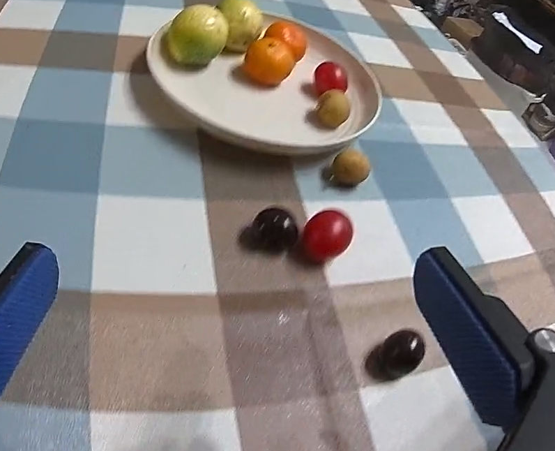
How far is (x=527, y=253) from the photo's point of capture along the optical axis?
0.385 m

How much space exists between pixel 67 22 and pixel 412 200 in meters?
0.423

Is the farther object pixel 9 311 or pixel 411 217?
pixel 411 217

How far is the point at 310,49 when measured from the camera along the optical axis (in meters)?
0.483

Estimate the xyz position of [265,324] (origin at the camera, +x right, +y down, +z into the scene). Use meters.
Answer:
(-0.006, 0.065, 0.275)

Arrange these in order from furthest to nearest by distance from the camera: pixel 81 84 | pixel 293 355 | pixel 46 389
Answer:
pixel 81 84, pixel 293 355, pixel 46 389

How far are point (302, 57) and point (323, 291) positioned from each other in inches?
11.84

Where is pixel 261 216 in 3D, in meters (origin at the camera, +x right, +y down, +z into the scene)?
(-0.011, -0.007, 0.303)

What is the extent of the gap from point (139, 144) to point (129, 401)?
0.208m

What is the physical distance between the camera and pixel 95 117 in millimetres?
340

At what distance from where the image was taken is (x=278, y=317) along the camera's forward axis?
28.1 cm

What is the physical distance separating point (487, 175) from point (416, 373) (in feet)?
0.878

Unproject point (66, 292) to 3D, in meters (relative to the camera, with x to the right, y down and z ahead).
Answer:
(-0.128, 0.048, 0.244)

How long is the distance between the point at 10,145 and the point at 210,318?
20.9 centimetres

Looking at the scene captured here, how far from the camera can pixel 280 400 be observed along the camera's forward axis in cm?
24.6

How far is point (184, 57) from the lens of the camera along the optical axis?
38.8 cm

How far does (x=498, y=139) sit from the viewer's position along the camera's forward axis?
1.660 ft

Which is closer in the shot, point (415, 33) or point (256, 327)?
point (256, 327)

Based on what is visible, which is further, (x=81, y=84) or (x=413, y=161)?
(x=413, y=161)

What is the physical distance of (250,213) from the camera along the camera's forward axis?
32.7cm

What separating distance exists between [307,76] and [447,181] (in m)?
0.192

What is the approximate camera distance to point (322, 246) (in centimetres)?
29.9

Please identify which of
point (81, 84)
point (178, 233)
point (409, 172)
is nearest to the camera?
point (178, 233)
